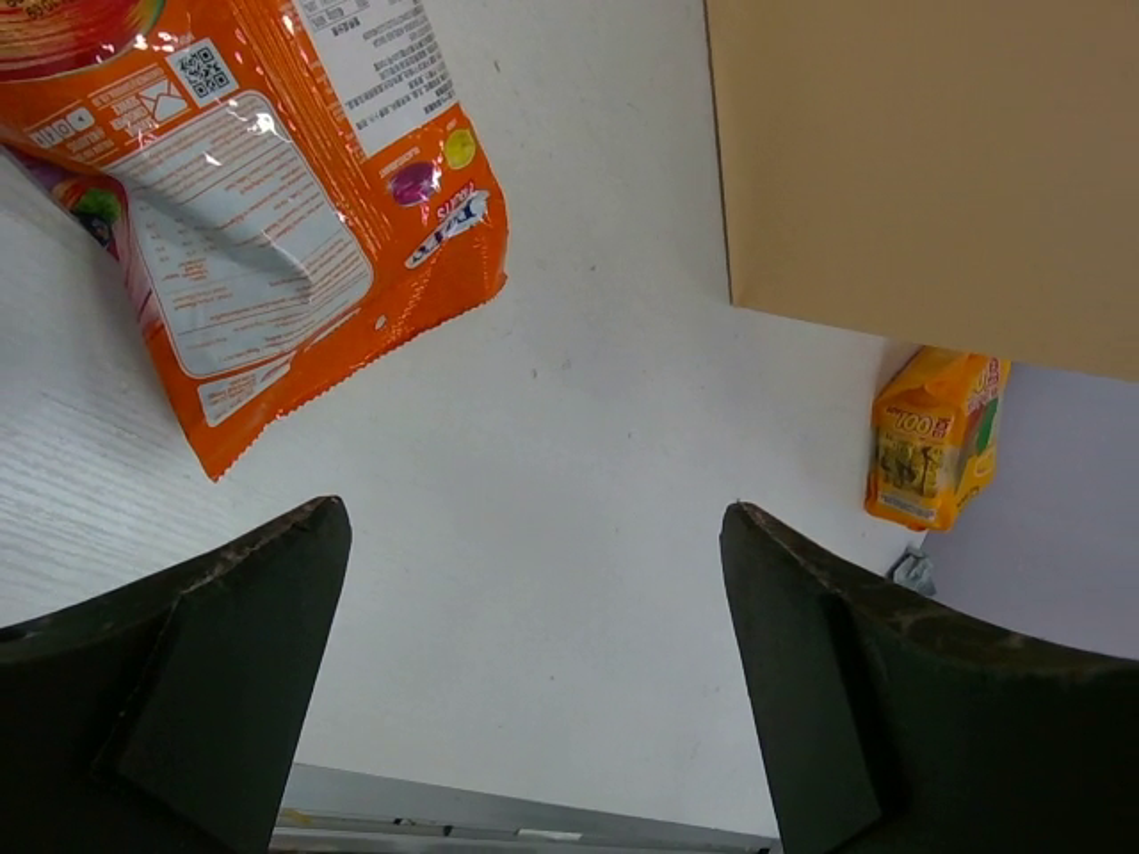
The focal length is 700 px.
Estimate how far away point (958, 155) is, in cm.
27.5
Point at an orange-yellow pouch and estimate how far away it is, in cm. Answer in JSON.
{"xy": [938, 410], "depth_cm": 55.4}
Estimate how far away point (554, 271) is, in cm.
30.2
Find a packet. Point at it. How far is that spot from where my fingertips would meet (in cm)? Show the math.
Where the fingertips would meet: pixel (530, 512), depth ~ 14.9 cm
Packet: pixel (274, 159), depth ~ 17.6 cm
Ahead = object depth - fingertip depth = 17.6 - 14.9 = 2.7 cm
Right of the fingertips ~ -6.6 cm
Down from the fingertips ~ -8.7 cm
Straight-line distance = sqrt(ahead**2 + right**2 + down**2) = sqrt(2.7**2 + (-6.6)**2 + (-8.7)**2) = 11.2 cm
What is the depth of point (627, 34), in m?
0.29
